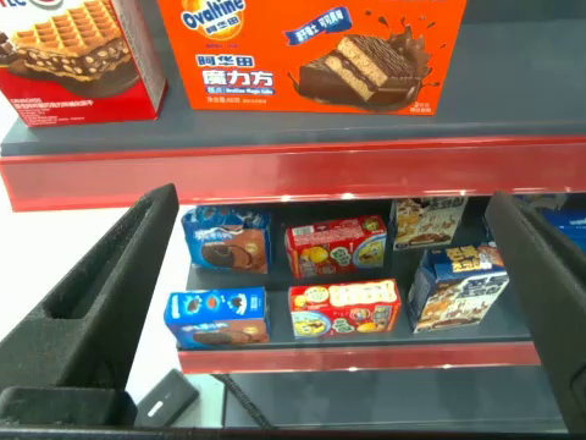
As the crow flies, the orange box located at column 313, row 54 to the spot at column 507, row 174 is 5.6 inches.
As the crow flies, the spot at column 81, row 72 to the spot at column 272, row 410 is 32.2 inches.
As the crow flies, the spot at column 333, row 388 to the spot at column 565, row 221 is 23.2 inches.
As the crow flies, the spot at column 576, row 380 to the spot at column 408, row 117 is 7.4 inches.
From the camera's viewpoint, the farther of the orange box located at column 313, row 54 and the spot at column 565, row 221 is the spot at column 565, row 221.
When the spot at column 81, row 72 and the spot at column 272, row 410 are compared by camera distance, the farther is the spot at column 272, row 410.
